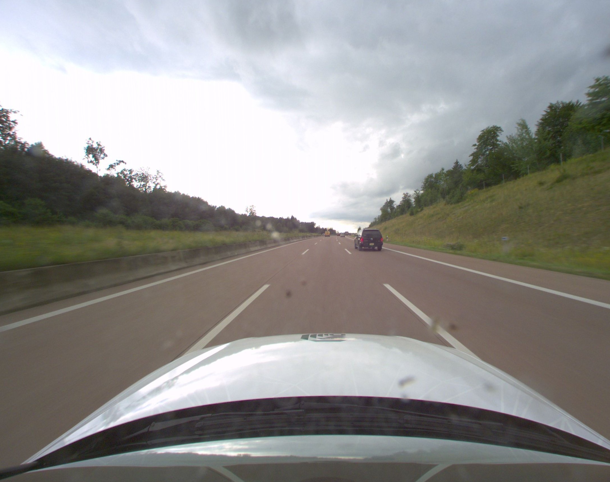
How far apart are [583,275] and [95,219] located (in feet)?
203

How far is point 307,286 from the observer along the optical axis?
7858 mm

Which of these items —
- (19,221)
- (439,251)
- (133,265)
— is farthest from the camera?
(19,221)

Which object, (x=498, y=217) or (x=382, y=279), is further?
(x=498, y=217)

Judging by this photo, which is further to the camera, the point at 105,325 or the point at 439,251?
the point at 439,251

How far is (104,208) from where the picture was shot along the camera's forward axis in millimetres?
52738

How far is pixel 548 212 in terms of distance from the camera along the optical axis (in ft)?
65.4

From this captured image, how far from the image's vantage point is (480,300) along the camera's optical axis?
5.77 m

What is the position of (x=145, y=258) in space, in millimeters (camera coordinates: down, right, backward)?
(601, -5767, -10305)

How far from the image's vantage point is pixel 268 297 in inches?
256

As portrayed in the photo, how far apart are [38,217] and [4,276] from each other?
4061 centimetres

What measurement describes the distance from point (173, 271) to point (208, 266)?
1.80 metres

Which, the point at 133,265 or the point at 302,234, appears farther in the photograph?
the point at 302,234

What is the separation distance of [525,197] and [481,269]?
2397 cm

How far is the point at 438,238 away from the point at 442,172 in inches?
1132

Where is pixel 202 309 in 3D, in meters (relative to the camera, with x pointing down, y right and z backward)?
(1.36, -2.05, -5.71)

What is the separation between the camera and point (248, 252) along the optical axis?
22573 mm

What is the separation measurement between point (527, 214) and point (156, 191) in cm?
7735

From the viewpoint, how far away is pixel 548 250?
14.7 meters

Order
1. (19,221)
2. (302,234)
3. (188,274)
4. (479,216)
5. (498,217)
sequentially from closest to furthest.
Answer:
(188,274) < (498,217) < (479,216) < (19,221) < (302,234)

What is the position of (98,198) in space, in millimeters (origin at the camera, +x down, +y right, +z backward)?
(-7684, -36811, -50996)

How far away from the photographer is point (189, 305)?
238 inches

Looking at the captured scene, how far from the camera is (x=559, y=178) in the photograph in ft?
82.9
